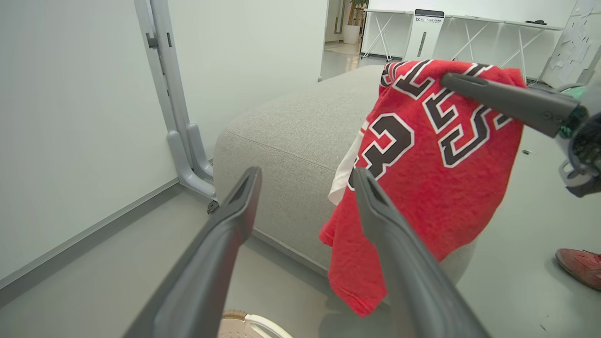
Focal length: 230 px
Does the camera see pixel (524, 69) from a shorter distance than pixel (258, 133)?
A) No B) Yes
A)
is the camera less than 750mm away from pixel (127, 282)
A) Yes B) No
A)
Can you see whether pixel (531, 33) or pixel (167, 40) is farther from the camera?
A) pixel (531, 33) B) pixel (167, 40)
A)
